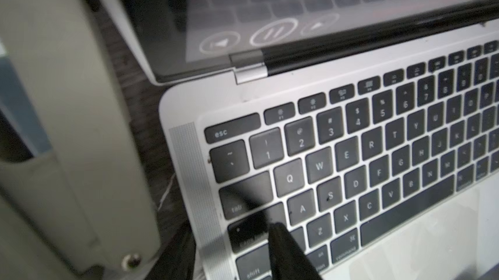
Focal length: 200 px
| end effector lateral offset to the keyboard located at (387, 142) | Right by 97 mm |
| lateral gap from the gripper to the laptop | Right by 54 mm |
| up/down move to align with the laptop (tool frame) | Up by 49 mm |
| gripper approach offset of the keyboard located at (387, 142) | 40 mm |
| camera range to the laptop | 103 mm |
| Image vertical correction to aim the jaws at the keyboard located at (387, 142) | Up |
